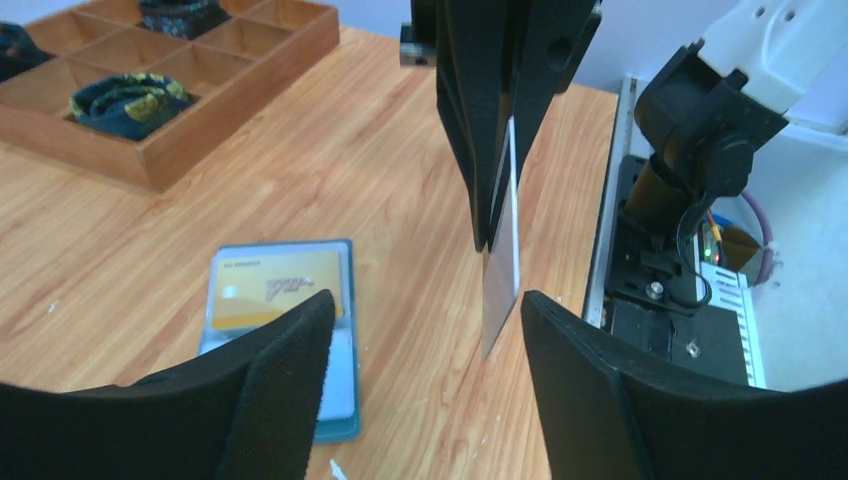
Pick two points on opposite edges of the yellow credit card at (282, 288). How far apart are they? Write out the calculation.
Real size: about 8.6 cm
Endpoints: (214, 294), (341, 284)
Size in pixels = sqrt((341 - 214)^2 + (294 - 284)^2) = 127 px
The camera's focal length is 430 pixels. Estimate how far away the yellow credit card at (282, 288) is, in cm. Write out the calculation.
Distance = focal length * real size / size in pixels = 430 * 8.6 / 127 = 29.1 cm
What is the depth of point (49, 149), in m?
0.390
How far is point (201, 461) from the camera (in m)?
0.063
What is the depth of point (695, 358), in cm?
30.9
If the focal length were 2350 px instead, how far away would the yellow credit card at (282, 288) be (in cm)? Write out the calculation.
Distance = focal length * real size / size in pixels = 2350 * 8.6 / 127 = 159.1 cm
